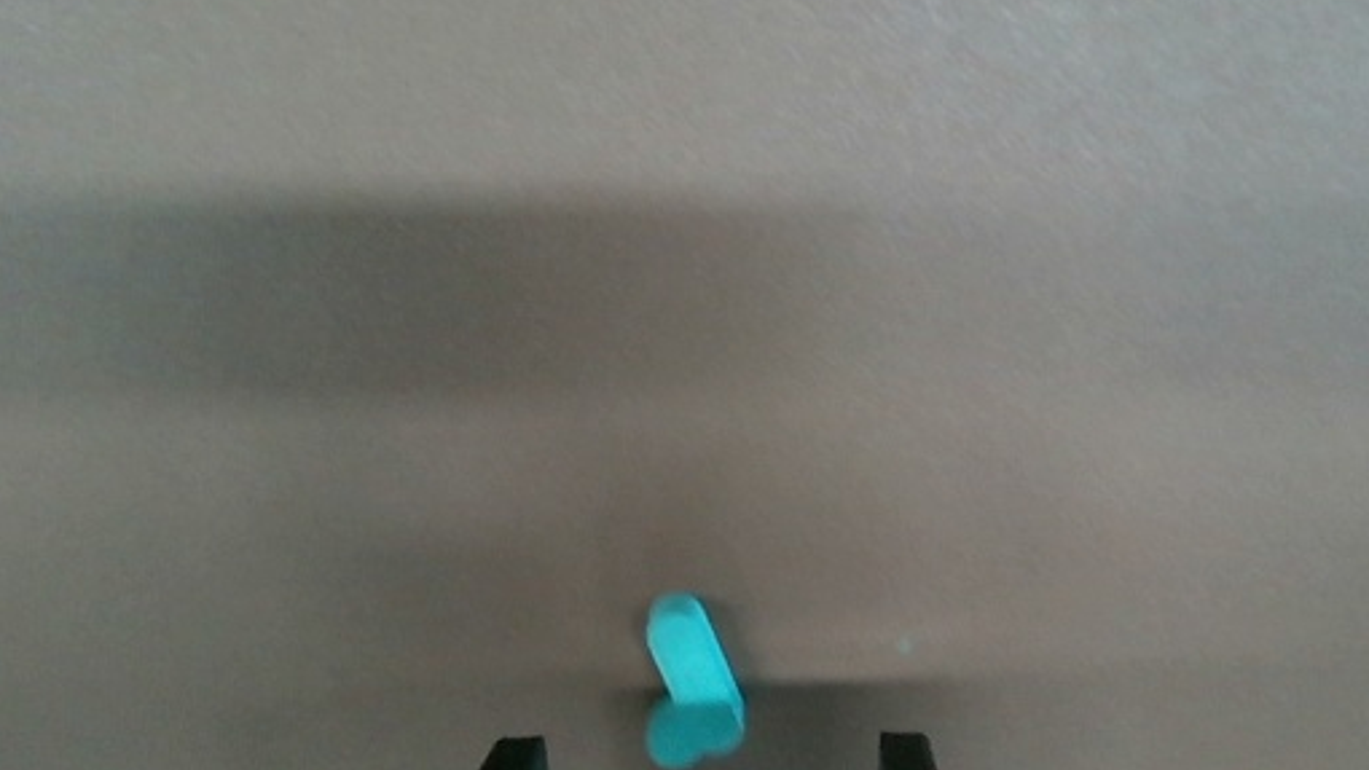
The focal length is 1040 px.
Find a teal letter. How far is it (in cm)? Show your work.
Position in the image: (691, 682)
Edges: (696, 596), (696, 763)
Apparent size = 763 − 596 = 167 px
Actual size ≈ 2.7 cm
Distance = focal length × actual size / apparent size = 1040 × 2.7 / 167 = 16.8 cm
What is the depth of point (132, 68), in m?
0.147
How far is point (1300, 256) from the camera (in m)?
0.159
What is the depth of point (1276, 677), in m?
0.175
